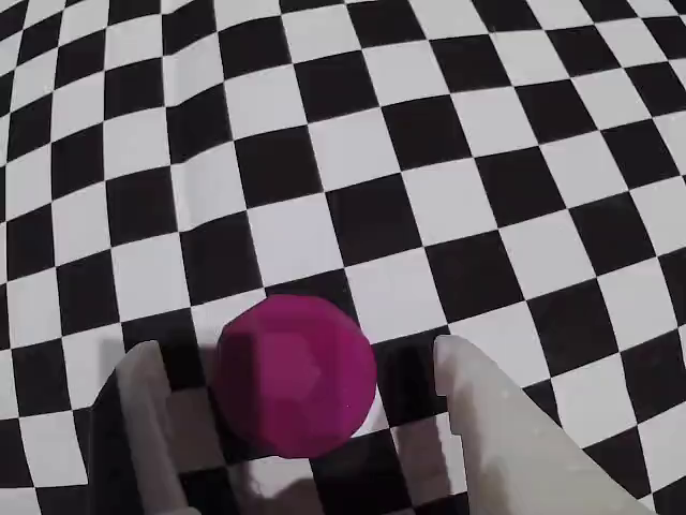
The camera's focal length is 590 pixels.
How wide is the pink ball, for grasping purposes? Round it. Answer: Approximately 3 cm.
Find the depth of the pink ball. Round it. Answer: The depth is 10 cm.
